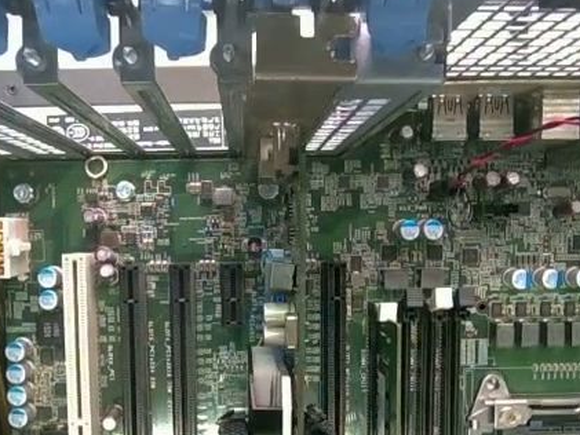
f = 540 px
Is it point x=110, y=236 or point x=28, y=90 that's farther from the camera?
Point x=110, y=236.
The green motherboard at x=178, y=225: less than 0.3 m from camera? True or false?
True.
Please tell me whether point x=500, y=41 or point x=449, y=280 is farther from the camera.
Point x=449, y=280.
